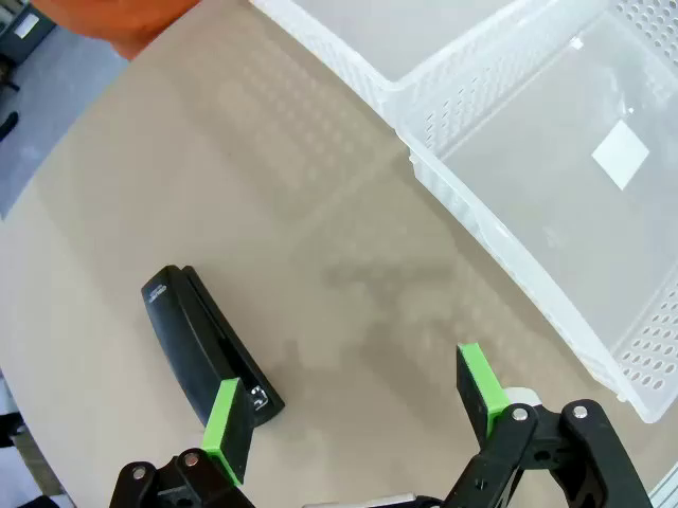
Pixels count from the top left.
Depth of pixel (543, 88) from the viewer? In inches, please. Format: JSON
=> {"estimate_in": 9.4}
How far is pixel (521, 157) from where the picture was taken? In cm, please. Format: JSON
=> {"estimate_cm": 23.7}
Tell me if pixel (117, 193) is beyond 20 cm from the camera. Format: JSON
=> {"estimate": true}
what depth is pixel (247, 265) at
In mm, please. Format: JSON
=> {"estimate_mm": 259}
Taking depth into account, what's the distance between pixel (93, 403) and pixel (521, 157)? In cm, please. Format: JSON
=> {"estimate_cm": 38.8}
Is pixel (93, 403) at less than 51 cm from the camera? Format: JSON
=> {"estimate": true}
